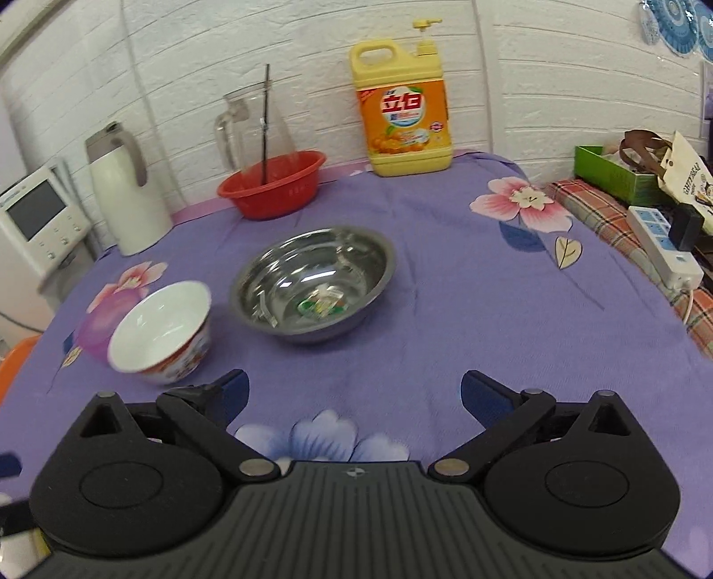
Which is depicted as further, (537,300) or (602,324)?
(537,300)

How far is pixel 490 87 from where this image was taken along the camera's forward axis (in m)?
0.514

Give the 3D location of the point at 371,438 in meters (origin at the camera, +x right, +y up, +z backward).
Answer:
(0.009, -0.092, -0.193)

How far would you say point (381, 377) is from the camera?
22.8 cm

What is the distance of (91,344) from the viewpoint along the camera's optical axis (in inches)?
11.26

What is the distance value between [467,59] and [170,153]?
61.3cm

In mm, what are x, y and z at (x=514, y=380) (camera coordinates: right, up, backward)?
(106, -61, -200)

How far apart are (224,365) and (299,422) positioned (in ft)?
0.317

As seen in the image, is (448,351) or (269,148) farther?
(269,148)

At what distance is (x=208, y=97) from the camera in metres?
0.507

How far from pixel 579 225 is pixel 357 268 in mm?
263

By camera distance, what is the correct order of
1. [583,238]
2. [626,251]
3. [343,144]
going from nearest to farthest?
[583,238] < [626,251] < [343,144]

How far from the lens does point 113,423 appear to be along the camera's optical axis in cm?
6.2

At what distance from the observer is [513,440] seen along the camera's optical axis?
0.063m

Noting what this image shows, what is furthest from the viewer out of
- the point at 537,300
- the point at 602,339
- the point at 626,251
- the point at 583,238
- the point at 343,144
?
the point at 343,144

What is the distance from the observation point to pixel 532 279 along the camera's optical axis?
0.270 m

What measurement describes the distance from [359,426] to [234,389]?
0.113m

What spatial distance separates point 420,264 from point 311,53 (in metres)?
0.448

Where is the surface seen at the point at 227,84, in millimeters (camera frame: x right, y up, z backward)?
(-240, 380, -496)

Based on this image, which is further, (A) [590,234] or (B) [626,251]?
(B) [626,251]

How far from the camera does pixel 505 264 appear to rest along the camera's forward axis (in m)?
0.292

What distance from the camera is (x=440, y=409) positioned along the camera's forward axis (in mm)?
198

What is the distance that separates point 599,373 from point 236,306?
0.279m
